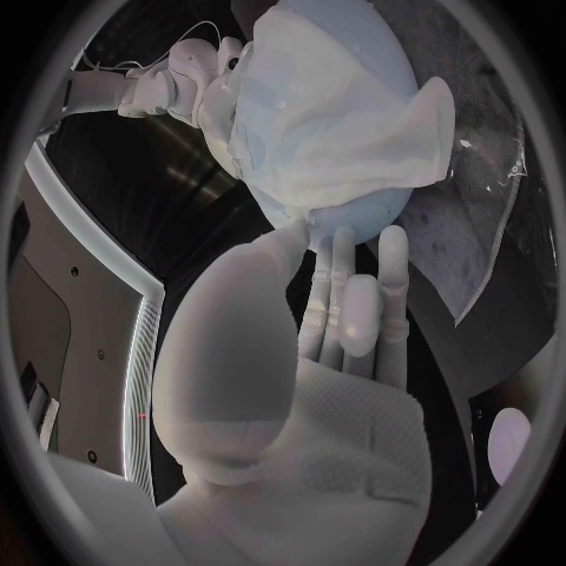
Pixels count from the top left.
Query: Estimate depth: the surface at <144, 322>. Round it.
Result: ~43 inches
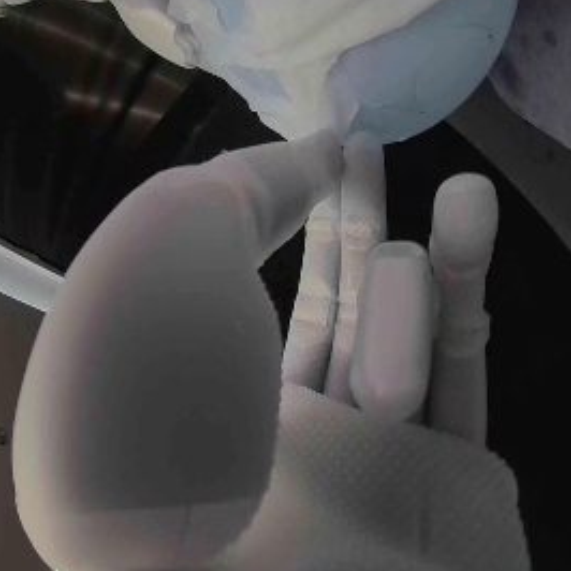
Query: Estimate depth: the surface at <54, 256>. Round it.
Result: ~51 inches
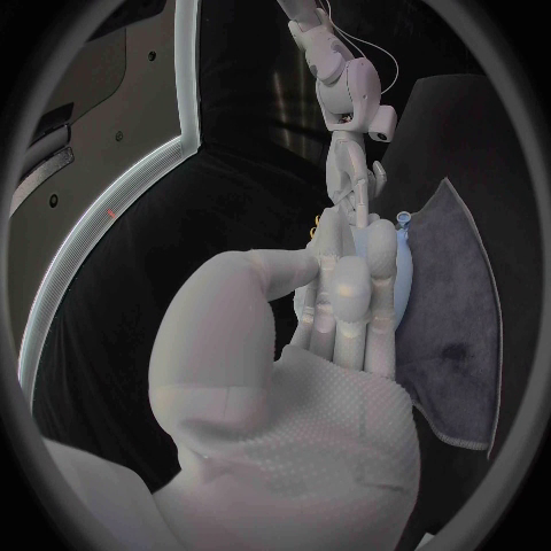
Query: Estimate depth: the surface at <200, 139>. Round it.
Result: ~50 inches
